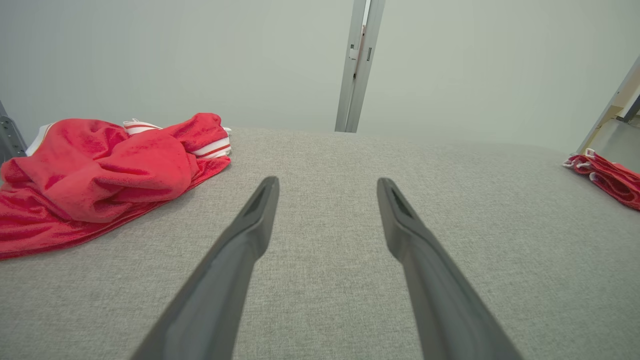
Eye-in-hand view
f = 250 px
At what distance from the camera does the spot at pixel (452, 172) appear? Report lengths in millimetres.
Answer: 376
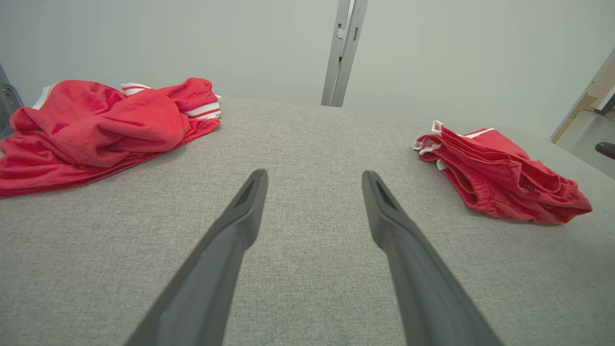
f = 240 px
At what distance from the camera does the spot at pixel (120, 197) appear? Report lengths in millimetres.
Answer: 216
